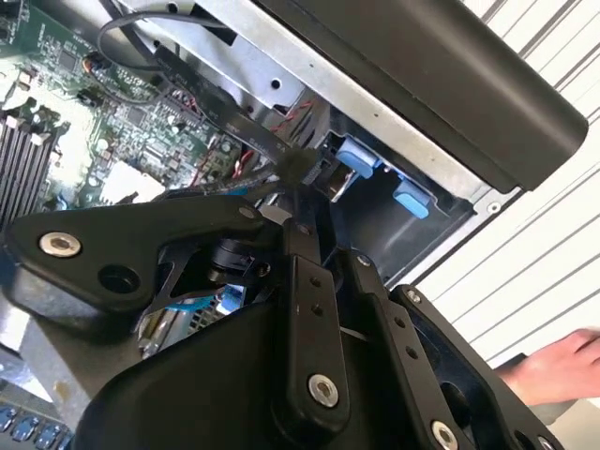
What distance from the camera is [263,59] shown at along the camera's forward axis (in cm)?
19.4

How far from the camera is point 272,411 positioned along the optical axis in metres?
0.066

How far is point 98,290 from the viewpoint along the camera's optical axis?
0.214 ft

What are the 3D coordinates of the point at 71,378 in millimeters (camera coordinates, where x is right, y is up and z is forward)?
(-38, -26, 61)

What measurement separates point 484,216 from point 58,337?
14.8 cm

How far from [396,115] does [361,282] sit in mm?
62

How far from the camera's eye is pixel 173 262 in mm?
94

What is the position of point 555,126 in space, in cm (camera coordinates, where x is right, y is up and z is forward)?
(9.2, 3.5, 13.2)

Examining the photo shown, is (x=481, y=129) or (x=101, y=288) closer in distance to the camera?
(x=101, y=288)

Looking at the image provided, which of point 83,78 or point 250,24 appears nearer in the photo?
point 250,24

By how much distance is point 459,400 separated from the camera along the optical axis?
9.6 cm

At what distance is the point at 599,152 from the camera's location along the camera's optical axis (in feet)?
0.943

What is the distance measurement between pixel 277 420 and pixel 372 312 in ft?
0.140

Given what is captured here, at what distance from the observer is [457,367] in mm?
99

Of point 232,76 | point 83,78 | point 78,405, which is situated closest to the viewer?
point 78,405

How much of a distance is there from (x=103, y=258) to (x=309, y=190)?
0.100m

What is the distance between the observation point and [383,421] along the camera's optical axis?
7.4cm
